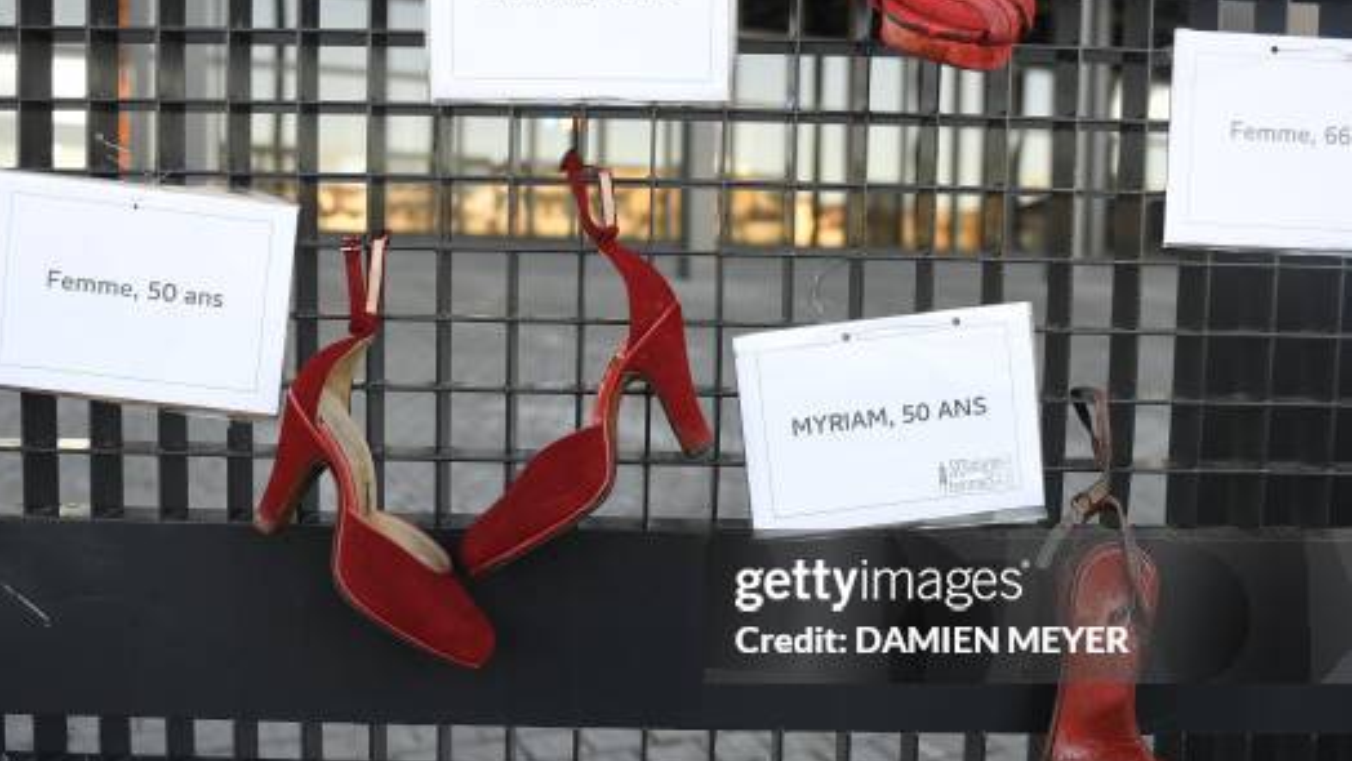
1. How much is the width of the shoe heel at (x=674, y=383) in m? Digits only.
0.03
2. From the image, estimate how long the shoe heel at (x=674, y=383) really is. (in m) Digits only.
0.09
3. how far the red sandal with buckle at (x=1100, y=721) from the white paper card at (x=135, y=292)
(in m) Digits only.
0.71
